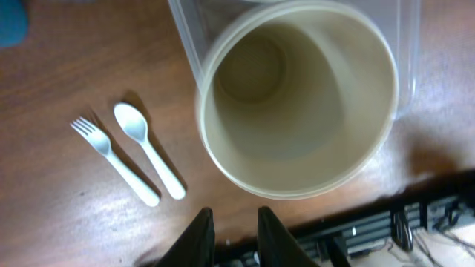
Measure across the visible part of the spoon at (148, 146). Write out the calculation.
Physical size ≈ 15.9 cm
Opposite edges: (119, 103), (182, 197)
Size in pixels = √((182 - 119)² + (197 - 103)²) = 113 px
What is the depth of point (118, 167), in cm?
33.3
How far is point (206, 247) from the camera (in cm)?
8.0
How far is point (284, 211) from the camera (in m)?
0.385
